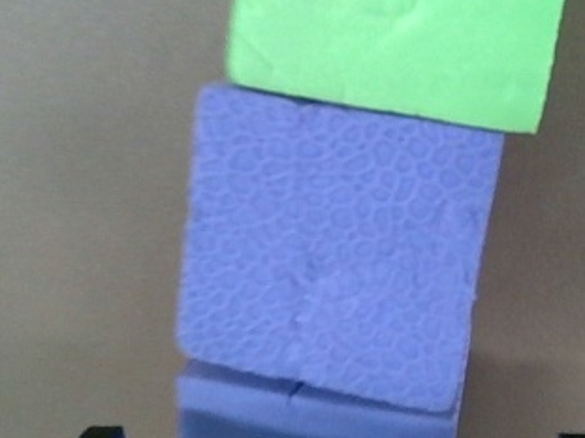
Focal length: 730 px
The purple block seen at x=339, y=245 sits 14.1 cm from the camera.
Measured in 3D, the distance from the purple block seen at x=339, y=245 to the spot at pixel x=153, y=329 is 10.4 cm.
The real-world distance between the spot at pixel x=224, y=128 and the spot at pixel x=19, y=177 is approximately 10.9 cm.
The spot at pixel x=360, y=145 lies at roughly 13.5 cm from the camera.
